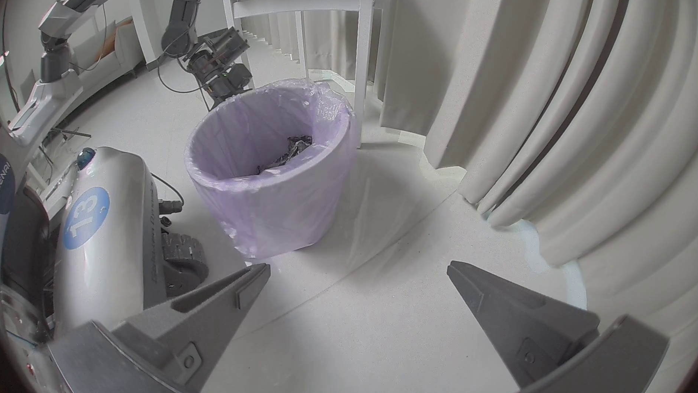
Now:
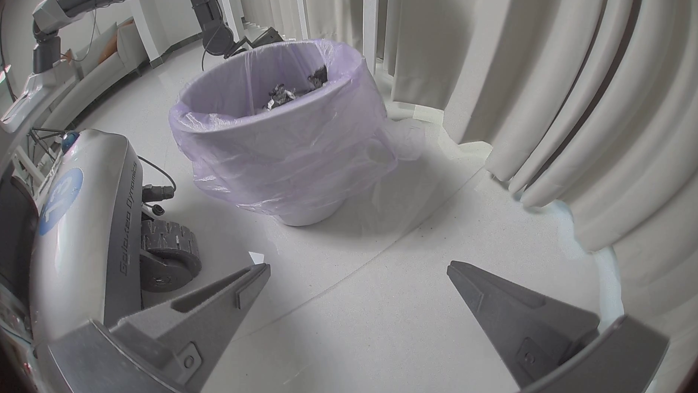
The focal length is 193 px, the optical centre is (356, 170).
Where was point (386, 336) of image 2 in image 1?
[369, 333]
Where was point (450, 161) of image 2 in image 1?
[429, 184]
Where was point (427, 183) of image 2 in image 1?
[407, 203]
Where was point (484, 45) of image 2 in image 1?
[461, 87]
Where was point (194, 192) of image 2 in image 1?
[199, 205]
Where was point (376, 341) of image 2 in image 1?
[360, 337]
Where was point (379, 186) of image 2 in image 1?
[365, 206]
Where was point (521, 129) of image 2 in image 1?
[489, 161]
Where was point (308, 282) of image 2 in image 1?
[303, 287]
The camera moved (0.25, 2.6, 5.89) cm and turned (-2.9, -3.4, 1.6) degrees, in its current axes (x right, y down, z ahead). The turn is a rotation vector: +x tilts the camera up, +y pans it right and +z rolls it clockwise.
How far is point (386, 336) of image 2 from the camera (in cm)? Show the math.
Same point in image 1: (369, 333)
Lens distortion: too large to triangulate
Depth ~ 21.5 cm
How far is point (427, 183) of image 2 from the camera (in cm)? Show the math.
Same point in image 1: (407, 203)
Lens distortion: small
Corrected for the turn = (407, 203) rotated by (2.9, 3.4, -1.6) degrees = (420, 192)
Shift in y = 192 - 183 = 9 px, too small to triangulate
Depth ~ 37.6 cm
